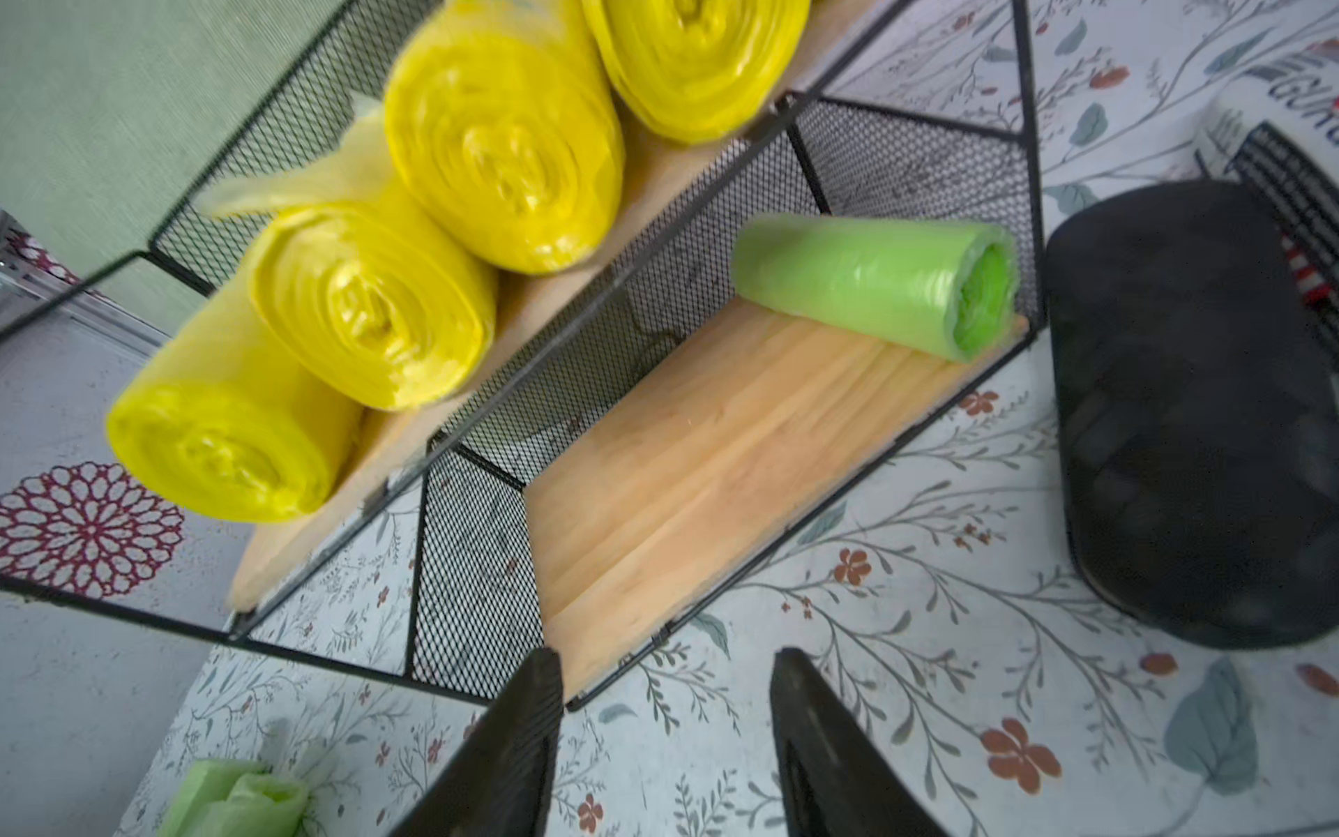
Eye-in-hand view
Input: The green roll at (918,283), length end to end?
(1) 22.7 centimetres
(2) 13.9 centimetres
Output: 2
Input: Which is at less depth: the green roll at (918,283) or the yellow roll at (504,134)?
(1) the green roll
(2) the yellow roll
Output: 2
